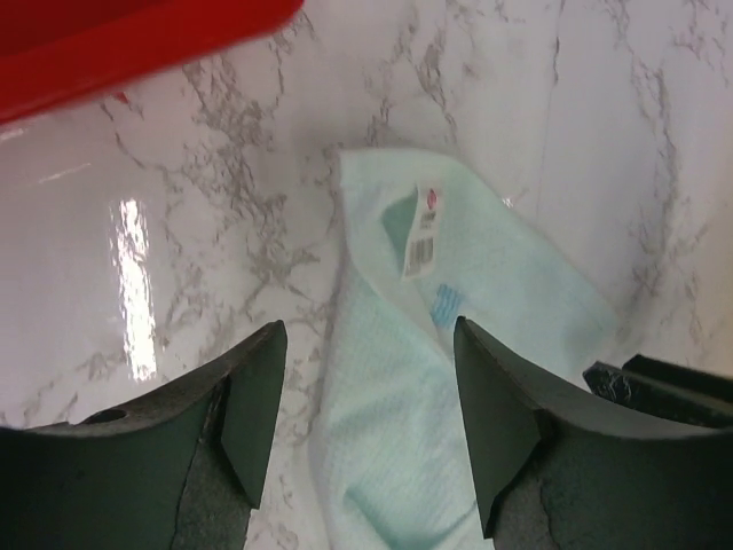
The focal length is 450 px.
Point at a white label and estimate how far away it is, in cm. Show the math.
Pixel: (431, 203)
Edges: (416, 277), (431, 185)
Size in pixels = √((431 − 416)² + (277 − 185)²) = 93 px
True size ≈ 4.9 cm
Depth = focal length × true size / size in pixels = 450 × 4.9 / 93 = 23.7 cm
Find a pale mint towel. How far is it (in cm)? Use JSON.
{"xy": [391, 469], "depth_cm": 26.9}
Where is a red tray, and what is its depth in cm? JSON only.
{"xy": [67, 50], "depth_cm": 11.6}
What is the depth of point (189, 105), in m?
0.19
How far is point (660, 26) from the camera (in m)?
0.25
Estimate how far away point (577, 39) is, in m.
0.24
